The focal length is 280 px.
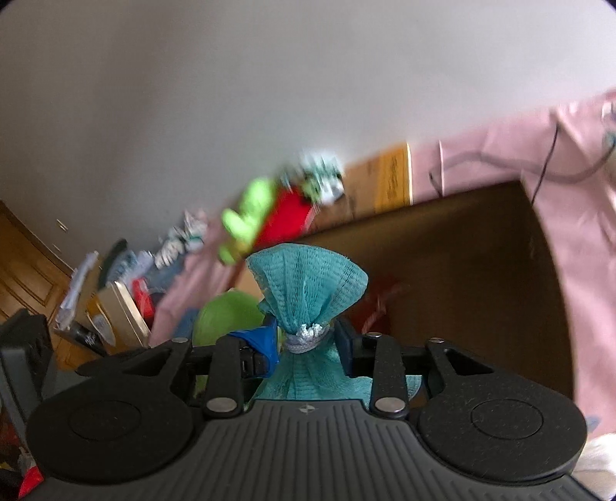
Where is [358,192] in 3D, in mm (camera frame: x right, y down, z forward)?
(82, -95, 459)

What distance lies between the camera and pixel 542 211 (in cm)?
24.1

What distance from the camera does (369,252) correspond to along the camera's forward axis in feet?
0.936

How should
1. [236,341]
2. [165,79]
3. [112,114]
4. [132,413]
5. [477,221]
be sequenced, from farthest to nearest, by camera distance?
1. [112,114]
2. [165,79]
3. [477,221]
4. [236,341]
5. [132,413]

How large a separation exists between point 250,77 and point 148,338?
0.642m

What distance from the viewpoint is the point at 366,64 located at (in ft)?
1.202

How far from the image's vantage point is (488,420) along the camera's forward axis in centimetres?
4.4

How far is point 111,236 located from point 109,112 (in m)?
0.662

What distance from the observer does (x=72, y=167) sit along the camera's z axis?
73.5cm

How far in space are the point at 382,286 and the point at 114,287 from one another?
0.667m

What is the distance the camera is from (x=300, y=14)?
0.323 meters

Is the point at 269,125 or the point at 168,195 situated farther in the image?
the point at 168,195

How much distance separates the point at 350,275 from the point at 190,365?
3.35 inches

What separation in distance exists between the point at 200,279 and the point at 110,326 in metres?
0.313

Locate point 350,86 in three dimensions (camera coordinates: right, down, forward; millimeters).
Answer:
(68, -263, 404)

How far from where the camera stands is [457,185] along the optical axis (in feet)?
1.156

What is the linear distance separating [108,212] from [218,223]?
1.753 feet

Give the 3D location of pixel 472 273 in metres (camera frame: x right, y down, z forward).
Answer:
(0.168, 0.023, 0.260)

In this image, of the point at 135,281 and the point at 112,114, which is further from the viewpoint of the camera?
the point at 135,281

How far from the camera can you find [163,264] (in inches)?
30.03

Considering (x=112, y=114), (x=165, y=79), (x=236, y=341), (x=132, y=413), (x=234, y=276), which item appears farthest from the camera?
(x=112, y=114)

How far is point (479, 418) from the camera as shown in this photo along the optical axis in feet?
0.150

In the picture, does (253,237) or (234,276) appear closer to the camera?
(234,276)
